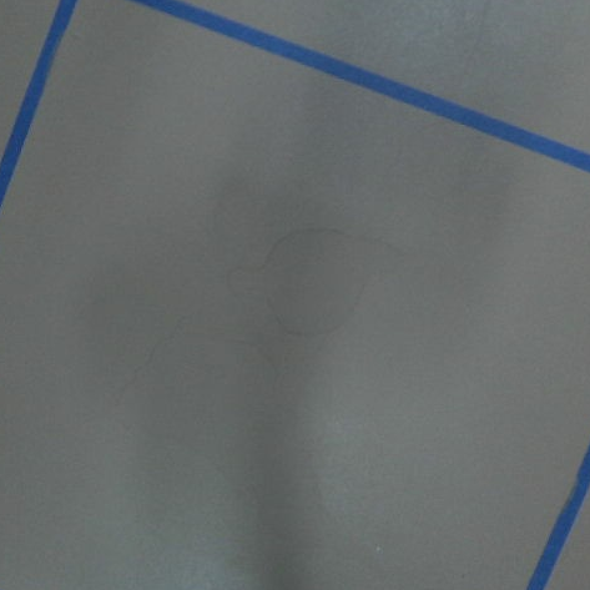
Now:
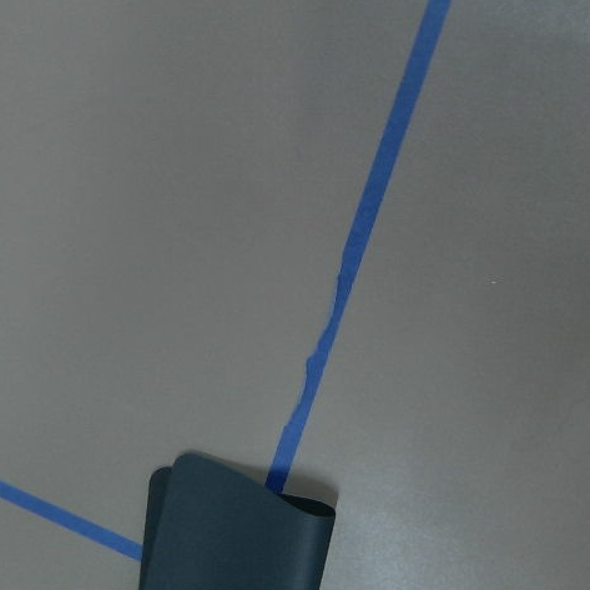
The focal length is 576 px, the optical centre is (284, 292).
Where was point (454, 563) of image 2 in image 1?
[42, 511]
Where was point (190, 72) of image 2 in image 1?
out of view
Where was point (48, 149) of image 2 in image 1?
out of view
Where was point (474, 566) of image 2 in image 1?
[57, 514]
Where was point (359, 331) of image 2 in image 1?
out of view
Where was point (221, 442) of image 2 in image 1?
out of view
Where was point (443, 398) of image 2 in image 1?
[36, 380]
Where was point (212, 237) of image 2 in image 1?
out of view
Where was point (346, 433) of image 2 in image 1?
out of view
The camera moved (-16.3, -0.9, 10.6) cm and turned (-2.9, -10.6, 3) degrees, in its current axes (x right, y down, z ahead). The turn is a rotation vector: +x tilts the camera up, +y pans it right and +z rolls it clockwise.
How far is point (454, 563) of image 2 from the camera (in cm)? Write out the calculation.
Match in image 1: (42, 511)
Lens distortion: small
Without the rotation = (42, 511) rotated by (2.9, 10.6, -3) degrees = (173, 476)
Disparity in x = 173 − 454 = -281 px
Pixels from centre = 173 − 284 = -111 px
Depth = (focal length × move right − pixels from centre × move ahead) ÷ disparity = (576 × (-16.3) − (-111) × 10.6) ÷ (-281) = (-9388.8 − (-1176.6)) ÷ (-281) = -8212.2 ÷ (-281) = 29.2 cm
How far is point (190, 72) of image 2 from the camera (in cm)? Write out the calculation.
Match in image 1: out of view, so can't triangulate
Estimated depth ≈ 29.4 cm
